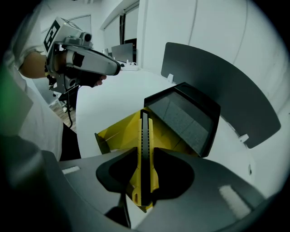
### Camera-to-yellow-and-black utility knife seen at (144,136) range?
~124 mm

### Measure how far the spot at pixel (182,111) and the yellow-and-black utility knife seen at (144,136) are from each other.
~139 mm

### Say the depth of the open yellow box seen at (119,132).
~194 mm

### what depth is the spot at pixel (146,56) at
~578 mm

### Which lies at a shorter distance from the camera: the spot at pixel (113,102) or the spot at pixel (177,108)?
The spot at pixel (177,108)

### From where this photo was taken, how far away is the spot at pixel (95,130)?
~193 mm

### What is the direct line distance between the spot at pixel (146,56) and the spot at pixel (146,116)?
~746 mm

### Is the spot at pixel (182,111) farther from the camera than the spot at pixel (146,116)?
Yes

